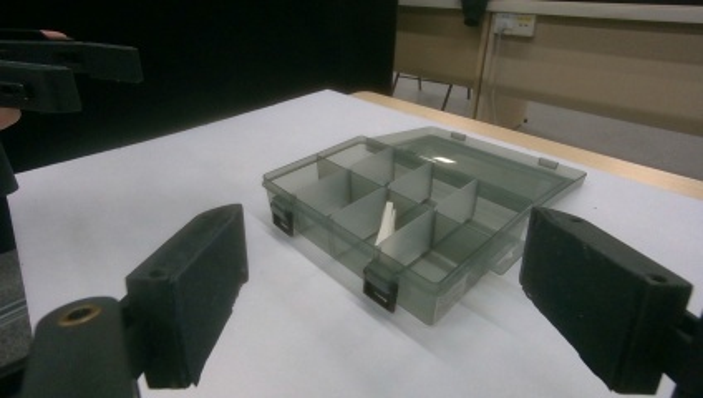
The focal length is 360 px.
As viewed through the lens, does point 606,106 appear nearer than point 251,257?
No

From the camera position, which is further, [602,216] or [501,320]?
[602,216]

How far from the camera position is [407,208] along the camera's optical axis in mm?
294

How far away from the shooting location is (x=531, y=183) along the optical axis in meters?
0.38

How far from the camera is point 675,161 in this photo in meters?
1.74

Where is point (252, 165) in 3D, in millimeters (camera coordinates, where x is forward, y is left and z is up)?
(439, 119, 41)

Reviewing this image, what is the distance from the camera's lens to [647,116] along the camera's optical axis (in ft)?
4.35

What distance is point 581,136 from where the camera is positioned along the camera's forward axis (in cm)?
202.0

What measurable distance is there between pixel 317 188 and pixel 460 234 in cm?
12.6

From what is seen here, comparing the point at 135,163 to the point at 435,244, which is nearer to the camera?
the point at 435,244

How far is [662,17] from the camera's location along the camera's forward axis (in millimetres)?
1162

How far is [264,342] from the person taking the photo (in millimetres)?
228

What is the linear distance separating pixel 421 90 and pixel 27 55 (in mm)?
2811

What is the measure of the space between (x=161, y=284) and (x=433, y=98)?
2.80 meters

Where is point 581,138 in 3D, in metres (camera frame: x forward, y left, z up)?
(2.007, -1.291, 0.338)

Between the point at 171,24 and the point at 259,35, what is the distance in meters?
0.24

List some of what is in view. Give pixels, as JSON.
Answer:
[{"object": "box", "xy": [415, 218]}]

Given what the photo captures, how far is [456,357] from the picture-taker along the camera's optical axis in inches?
8.49
